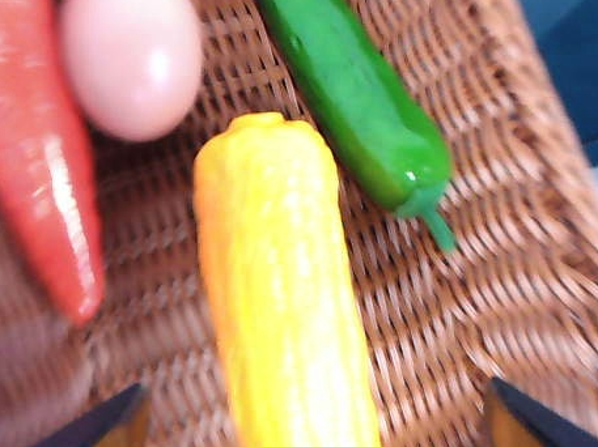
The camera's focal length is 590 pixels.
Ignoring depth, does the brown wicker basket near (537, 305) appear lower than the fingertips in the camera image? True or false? False.
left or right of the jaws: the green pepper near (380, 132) Easy: right.
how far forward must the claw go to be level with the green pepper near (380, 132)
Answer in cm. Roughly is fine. Roughly 9 centimetres ahead of the tips.
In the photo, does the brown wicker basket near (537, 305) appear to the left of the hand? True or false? false
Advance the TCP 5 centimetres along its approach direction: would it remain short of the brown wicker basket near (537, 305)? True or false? true
